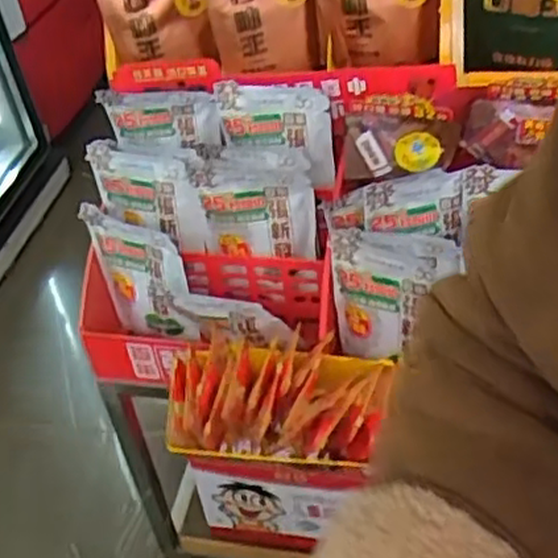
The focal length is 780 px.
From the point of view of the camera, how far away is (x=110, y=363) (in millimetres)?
1093

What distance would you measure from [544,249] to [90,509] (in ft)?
4.82

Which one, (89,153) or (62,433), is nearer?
(89,153)

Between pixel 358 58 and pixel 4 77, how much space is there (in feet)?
4.31

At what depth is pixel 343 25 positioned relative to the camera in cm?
97.6

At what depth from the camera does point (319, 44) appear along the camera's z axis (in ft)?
3.27

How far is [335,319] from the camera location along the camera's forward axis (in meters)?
1.01

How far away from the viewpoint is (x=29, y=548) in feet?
5.11

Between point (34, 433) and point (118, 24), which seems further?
point (34, 433)

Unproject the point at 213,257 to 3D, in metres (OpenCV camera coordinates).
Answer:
(-0.090, -0.030, 1.077)

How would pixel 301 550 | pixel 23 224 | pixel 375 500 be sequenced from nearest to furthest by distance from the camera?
pixel 375 500 → pixel 301 550 → pixel 23 224

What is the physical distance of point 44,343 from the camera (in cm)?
182.6

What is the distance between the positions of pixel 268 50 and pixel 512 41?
329 millimetres

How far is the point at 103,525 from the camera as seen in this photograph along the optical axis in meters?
1.62

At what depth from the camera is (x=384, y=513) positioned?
324 millimetres

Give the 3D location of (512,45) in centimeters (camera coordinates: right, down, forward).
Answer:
(29.0, -29.0, 93.0)

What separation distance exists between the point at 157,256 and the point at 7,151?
1.24 metres

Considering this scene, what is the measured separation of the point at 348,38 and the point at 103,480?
1.07 meters

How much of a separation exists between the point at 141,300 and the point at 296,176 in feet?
0.93

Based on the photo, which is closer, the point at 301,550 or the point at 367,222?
the point at 367,222

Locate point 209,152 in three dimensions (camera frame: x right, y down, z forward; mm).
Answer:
(-91, -165, 1006)

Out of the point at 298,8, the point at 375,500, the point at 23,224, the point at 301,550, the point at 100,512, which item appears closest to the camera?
the point at 375,500

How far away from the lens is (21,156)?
2.09m
